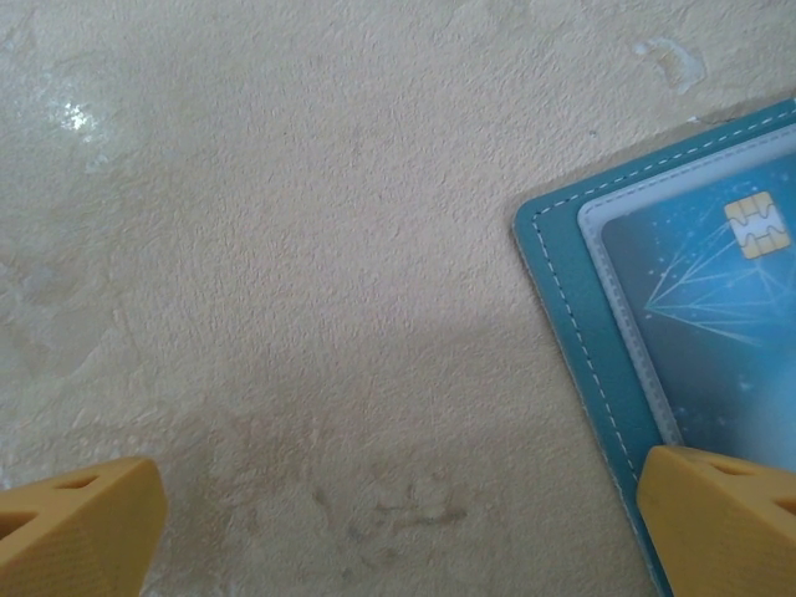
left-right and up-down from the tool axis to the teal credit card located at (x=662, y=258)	Right by 4.9 cm; up by 3.9 cm.
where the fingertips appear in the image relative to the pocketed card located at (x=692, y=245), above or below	Below.
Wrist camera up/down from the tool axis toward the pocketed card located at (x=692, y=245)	Up.
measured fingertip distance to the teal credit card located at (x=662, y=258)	6.4 cm.
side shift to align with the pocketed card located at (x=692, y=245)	Right by 5.5 cm.
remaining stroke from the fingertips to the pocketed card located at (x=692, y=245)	1.6 cm.
